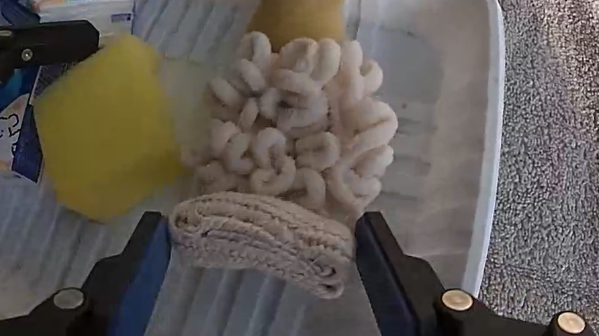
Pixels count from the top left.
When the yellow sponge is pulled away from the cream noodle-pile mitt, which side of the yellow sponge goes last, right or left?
right
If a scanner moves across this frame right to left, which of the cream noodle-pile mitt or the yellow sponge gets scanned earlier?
the cream noodle-pile mitt
